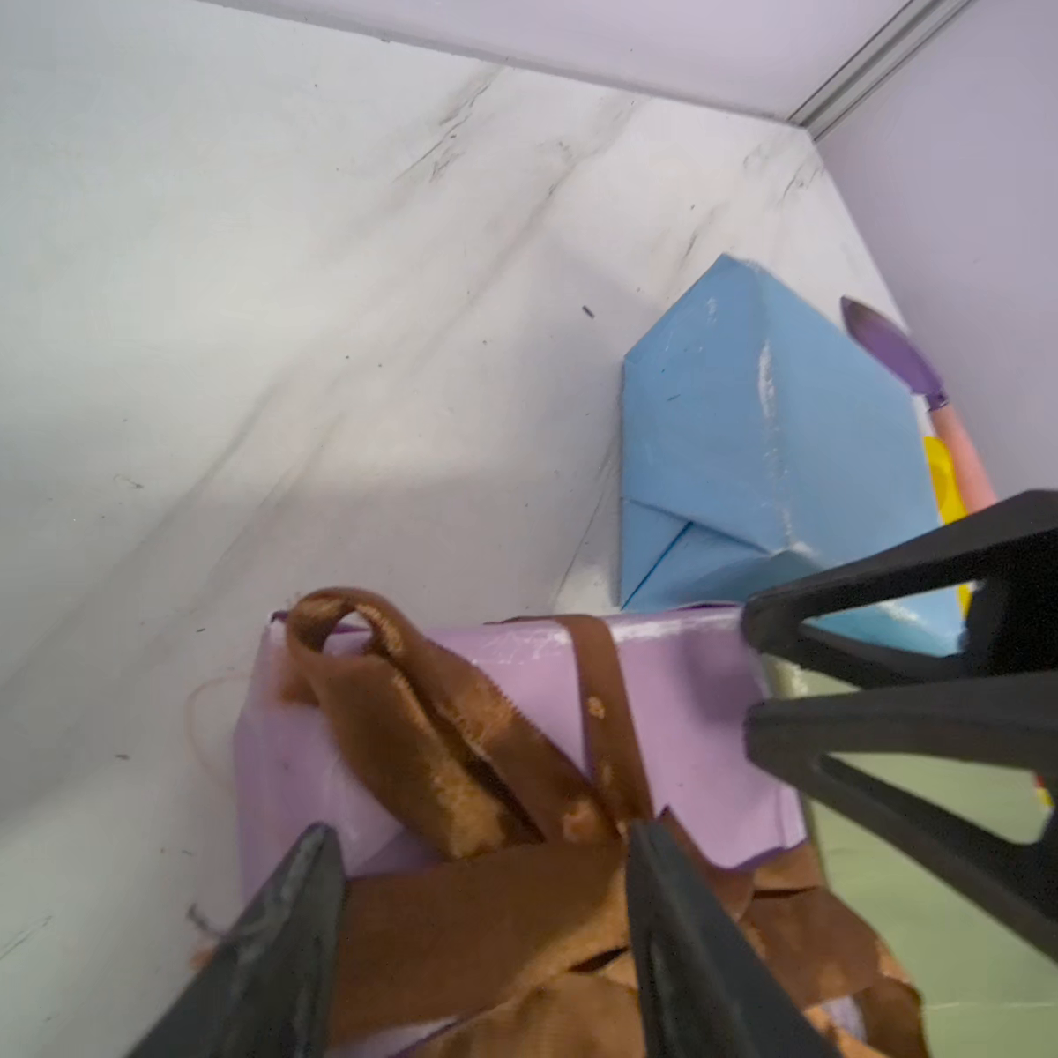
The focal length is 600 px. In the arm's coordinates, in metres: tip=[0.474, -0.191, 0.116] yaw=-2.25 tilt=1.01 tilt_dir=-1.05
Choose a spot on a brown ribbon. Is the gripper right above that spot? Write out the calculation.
Brown ribbon: pixel (487, 938)
Going straight down, the gripper lands at: (472, 855)
Offset right in the picture ≈ 0.004 m
Offset up in the picture ≈ -0.011 m
Picture right, in the arm's axes = (cos(yaw), sin(yaw)) = (cos(-2.25), sin(-2.25)) = (-0.628, -0.778)
Picture up, in the arm's axes = (-sin(yaw), cos(yaw)) = (0.778, -0.628)
Move = offset right · picture right + offset up · picture up = 0.004 · (-0.628, -0.778) + (-0.011) · (0.778, -0.628) = (-0.011, 0.004) m
Goal = tip + move = (0.474, -0.191) + (-0.011, 0.004) = (0.463, -0.187) m
Length of the move = √((-0.011)² + 0.004²) = 0.012 m
Lined up (within 0.02 m)? 0.012 < 0.02, so yes
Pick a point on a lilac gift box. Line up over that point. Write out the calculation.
Lilac gift box: pixel (693, 670)
Going straight down, the gripper lands at: (472, 855)
Offset right in the picture ≈ 0.072 m
Offset up in the picture ≈ 0.039 m
Picture right, in the arm's axes = (cos(yaw), sin(yaw)) = (cos(-2.25), sin(-2.25)) = (-0.628, -0.778)
Picture up, in the arm's axes = (-sin(yaw), cos(yaw)) = (0.778, -0.628)
Move = offset right · picture right + offset up · picture up = 0.072 · (-0.628, -0.778) + 0.039 · (0.778, -0.628) = (-0.015, -0.081) m
Goal = tip + move = (0.474, -0.191) + (-0.015, -0.081) = (0.459, -0.272) m
Length of the move = √((-0.015)² + (-0.081)²) = 0.082 m
Already lined up (within 0.02 m)? 0.082 ≥ 0.02, so no
